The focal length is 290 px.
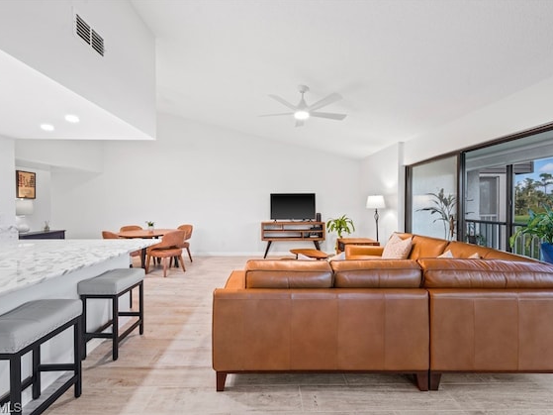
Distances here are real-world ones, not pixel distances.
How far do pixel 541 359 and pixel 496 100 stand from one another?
259cm

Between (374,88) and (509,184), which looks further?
(509,184)

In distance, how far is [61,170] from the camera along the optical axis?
6601mm

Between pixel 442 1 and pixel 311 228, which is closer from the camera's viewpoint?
pixel 442 1

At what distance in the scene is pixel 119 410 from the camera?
1.75 meters

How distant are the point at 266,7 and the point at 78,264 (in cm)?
235

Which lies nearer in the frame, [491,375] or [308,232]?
[491,375]

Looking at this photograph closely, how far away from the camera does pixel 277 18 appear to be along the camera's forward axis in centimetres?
249

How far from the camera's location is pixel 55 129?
2890mm

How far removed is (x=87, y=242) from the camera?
2801 mm

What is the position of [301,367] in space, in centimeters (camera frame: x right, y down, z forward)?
(16, 103, 189)

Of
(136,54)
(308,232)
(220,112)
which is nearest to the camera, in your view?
(136,54)

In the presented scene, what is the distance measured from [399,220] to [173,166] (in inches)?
207

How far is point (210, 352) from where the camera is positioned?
2.48 m

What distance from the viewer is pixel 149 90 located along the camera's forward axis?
3301 millimetres

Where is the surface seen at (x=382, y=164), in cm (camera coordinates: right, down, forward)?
(216, -87, 607)

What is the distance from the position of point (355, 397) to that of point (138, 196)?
22.3ft

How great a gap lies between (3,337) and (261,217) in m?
6.03

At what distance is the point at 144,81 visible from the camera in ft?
10.4

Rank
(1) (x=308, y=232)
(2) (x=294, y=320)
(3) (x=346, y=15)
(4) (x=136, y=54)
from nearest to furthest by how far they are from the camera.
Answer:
(2) (x=294, y=320) < (3) (x=346, y=15) < (4) (x=136, y=54) < (1) (x=308, y=232)

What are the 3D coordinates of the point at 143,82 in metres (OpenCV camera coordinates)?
(-1.44, -1.35, 3.16)

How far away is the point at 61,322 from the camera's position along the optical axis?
5.40 ft

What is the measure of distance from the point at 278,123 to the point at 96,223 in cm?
514
